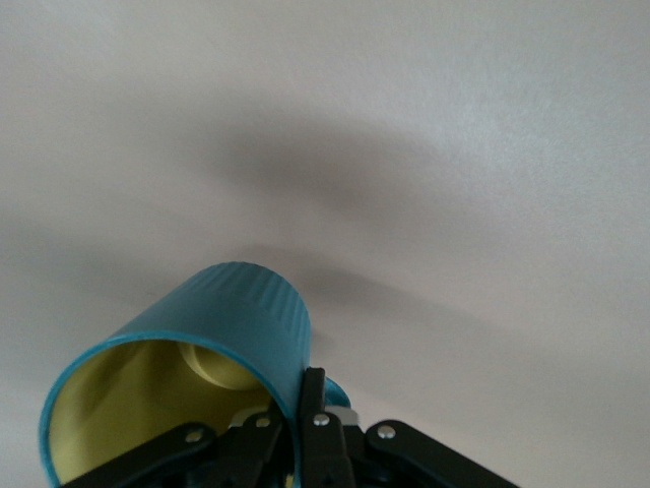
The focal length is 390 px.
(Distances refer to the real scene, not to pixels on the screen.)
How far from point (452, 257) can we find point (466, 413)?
0.115 meters

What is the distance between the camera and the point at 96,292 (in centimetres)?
28.6

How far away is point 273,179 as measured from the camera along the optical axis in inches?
9.67

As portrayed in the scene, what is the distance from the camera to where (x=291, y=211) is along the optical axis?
0.250 metres

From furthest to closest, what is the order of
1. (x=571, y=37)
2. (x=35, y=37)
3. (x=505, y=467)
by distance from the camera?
(x=505, y=467), (x=35, y=37), (x=571, y=37)

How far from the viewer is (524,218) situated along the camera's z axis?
23.1cm

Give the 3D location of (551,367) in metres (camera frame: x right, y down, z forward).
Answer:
(0.147, 0.080, 0.255)

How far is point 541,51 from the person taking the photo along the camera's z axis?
20.7 centimetres

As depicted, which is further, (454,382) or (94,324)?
(94,324)

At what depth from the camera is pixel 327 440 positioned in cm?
10.6

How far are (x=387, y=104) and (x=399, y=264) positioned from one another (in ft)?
0.319

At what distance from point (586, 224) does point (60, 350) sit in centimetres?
38.1

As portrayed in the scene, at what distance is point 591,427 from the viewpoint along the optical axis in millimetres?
262

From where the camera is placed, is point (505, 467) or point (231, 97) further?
point (505, 467)

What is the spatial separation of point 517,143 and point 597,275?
9.4cm

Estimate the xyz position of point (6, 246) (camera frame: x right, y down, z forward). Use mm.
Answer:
(-235, 1, 285)

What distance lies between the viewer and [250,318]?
0.449 ft
